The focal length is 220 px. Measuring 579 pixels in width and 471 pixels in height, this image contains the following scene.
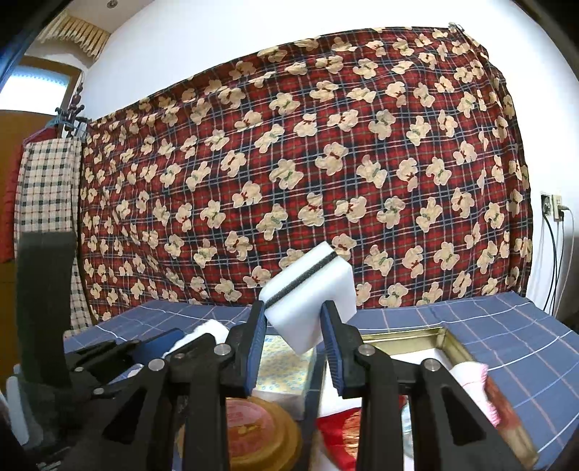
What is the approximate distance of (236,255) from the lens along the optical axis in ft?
1.78

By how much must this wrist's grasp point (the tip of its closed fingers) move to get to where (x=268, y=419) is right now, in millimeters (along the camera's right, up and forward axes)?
(-23, -118, 30)

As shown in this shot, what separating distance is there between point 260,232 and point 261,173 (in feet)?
0.45

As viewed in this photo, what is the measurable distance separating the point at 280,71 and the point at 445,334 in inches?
26.74

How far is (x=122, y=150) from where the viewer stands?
1.926 feet

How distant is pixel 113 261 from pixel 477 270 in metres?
1.23

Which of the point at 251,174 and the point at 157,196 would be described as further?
the point at 157,196

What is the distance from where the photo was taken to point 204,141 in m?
0.53

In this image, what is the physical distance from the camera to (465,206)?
424 mm

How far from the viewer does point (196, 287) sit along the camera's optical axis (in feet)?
1.95

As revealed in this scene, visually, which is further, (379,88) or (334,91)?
(334,91)

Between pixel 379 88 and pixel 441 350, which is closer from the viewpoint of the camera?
pixel 441 350

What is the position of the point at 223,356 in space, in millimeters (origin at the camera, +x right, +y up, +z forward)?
(-26, -40, 73)

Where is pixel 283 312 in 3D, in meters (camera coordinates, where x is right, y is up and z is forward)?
(-0.005, -0.032, 0.110)

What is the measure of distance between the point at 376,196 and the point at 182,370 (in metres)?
0.49

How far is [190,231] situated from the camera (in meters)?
0.55

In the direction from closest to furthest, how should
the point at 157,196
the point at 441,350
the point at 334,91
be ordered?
the point at 441,350
the point at 334,91
the point at 157,196

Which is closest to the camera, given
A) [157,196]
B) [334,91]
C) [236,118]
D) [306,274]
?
[306,274]

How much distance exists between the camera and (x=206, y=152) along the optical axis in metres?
0.53

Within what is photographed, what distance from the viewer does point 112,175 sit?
602 mm

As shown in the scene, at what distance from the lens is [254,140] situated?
49.9 cm

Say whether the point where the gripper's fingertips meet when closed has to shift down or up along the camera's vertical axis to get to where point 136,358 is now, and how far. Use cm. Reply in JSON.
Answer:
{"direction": "down", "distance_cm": 4.5}

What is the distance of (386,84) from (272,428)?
669 mm

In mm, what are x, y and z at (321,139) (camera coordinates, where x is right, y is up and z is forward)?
(66, 248, 456)

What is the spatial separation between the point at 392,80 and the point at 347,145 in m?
0.23

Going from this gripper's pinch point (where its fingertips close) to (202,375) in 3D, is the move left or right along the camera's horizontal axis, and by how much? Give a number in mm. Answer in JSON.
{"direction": "left", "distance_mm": 31}

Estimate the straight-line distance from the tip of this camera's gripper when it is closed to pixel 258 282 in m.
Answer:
0.43
